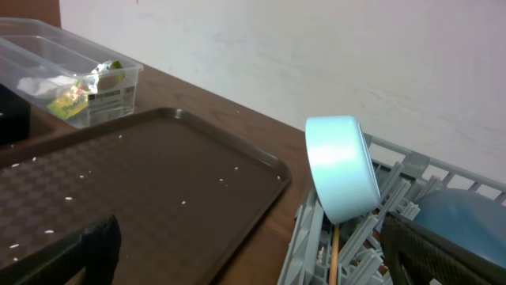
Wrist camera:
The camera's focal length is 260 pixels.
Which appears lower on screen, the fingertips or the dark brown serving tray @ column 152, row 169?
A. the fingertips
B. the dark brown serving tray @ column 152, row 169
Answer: A. the fingertips
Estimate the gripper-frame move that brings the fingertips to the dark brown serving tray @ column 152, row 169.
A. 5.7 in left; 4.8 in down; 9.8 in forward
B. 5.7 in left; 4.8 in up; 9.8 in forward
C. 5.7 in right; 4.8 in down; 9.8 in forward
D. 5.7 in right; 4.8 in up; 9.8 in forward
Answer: A. 5.7 in left; 4.8 in down; 9.8 in forward
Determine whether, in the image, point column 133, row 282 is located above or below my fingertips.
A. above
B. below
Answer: B. below
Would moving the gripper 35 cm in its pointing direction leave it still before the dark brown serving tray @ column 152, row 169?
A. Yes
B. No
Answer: B. No
